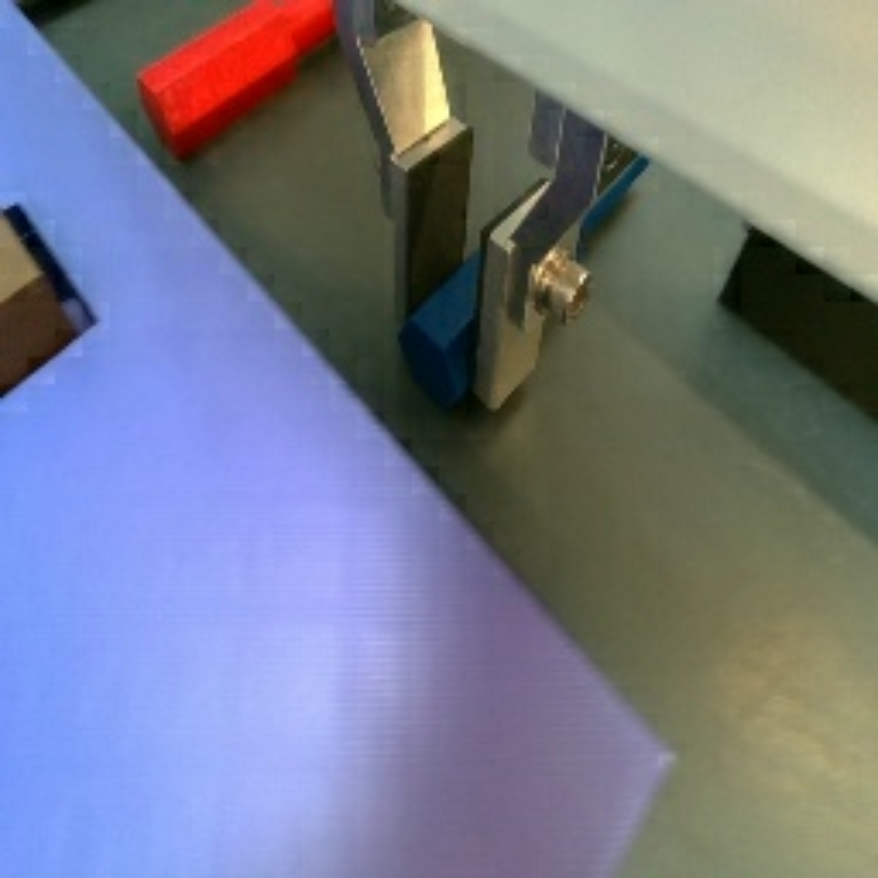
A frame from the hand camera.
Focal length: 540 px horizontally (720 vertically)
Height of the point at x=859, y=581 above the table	0.0 inches
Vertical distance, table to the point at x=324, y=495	2.1 inches
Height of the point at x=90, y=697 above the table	2.1 inches
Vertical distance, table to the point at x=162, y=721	2.1 inches
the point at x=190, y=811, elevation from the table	2.1 inches
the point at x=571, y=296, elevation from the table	1.4 inches
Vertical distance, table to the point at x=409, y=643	2.1 inches
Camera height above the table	4.8 inches
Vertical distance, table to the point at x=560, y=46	3.3 inches
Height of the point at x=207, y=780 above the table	2.1 inches
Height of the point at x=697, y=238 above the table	0.0 inches
